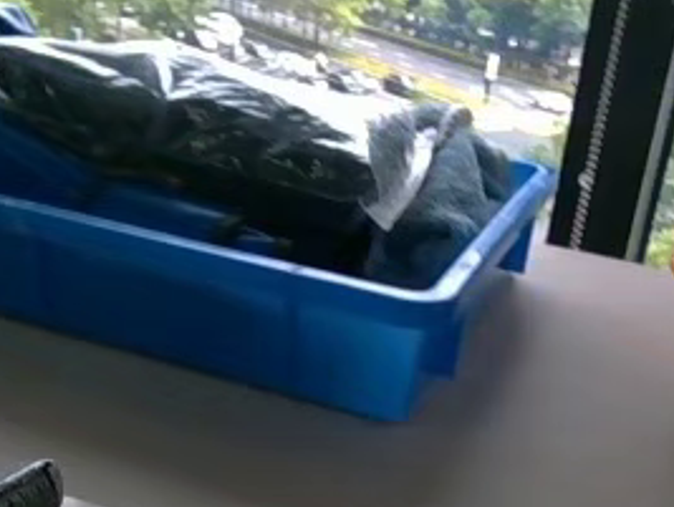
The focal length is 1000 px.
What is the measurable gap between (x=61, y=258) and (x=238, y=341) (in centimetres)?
8.1

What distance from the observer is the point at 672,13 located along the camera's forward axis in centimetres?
67.9

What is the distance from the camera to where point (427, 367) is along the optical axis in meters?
0.38

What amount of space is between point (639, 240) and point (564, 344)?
334 mm

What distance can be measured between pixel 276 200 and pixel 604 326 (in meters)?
0.17

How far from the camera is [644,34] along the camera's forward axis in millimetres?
685

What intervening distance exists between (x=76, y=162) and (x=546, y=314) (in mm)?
229

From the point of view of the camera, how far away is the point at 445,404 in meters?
0.39

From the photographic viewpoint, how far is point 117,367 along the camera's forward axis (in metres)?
0.40

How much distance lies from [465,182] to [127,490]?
209 mm

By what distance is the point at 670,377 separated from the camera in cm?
42.6

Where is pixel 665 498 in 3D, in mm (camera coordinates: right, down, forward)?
(112, 83, 334)

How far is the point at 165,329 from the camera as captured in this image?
40.1 centimetres

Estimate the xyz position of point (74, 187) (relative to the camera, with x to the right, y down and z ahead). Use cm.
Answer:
(-11.3, -2.7, 43.3)

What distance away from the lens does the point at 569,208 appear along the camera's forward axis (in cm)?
76.1

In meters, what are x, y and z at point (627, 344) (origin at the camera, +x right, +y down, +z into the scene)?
(0.133, 0.042, 0.457)

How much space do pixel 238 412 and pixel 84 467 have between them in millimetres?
65

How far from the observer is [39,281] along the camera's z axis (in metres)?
0.41

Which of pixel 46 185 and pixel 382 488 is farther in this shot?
pixel 46 185
